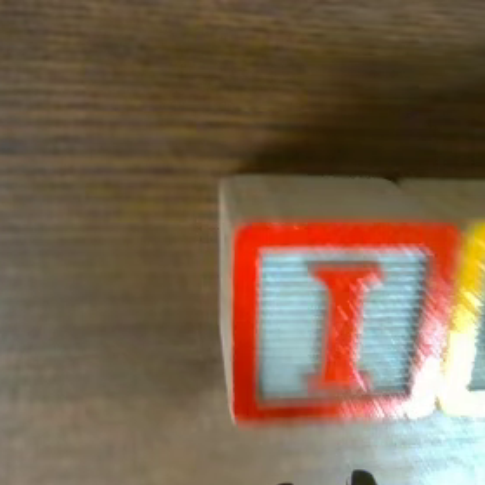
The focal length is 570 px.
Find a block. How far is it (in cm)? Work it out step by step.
Location: (339, 254)
Endpoints: (223, 298), (447, 298)
Apparent span = 447 - 223 = 224 px
Real span: about 3.0 cm
Distance from the camera = focal length * real span / apparent span = 570 * 3.0 / 224 = 7.6 cm
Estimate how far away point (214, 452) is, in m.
0.117
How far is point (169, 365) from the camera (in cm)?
10.7
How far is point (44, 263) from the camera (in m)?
0.095
